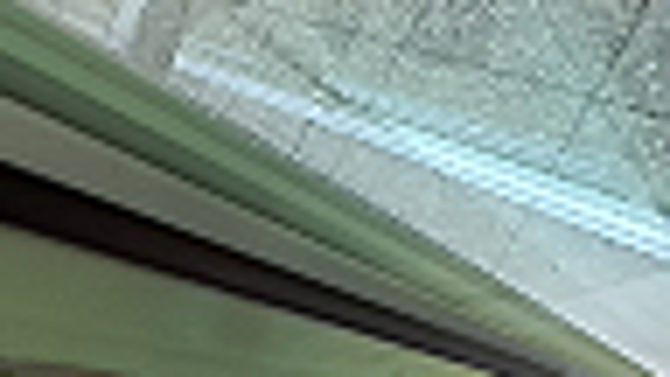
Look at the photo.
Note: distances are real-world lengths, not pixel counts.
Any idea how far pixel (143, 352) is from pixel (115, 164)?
Just about 5 cm.

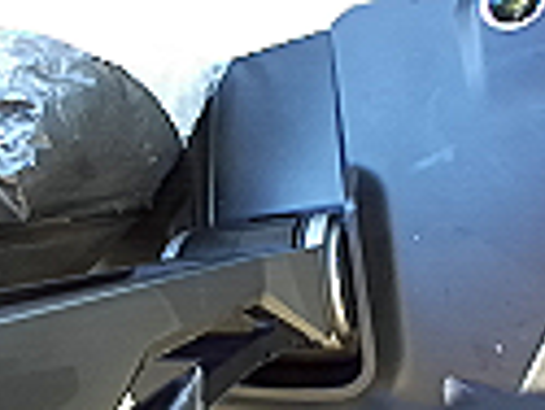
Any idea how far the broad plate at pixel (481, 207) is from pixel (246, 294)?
Just about 26 cm.

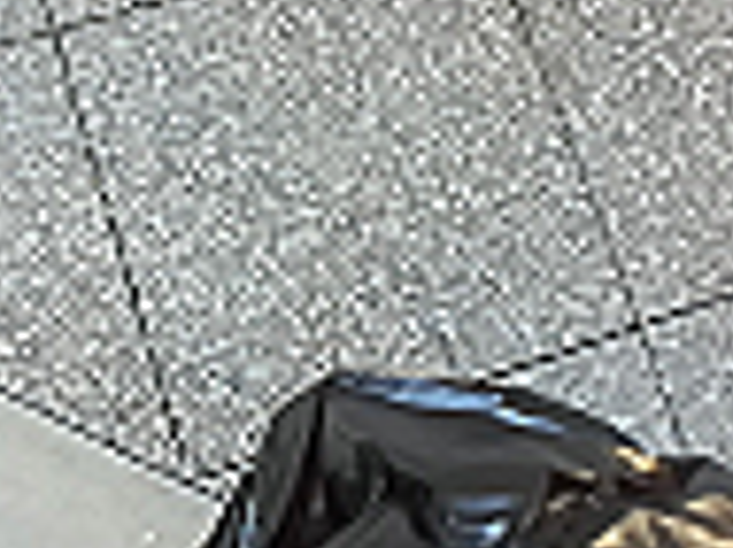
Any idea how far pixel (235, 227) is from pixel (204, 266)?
Just about 6 cm.

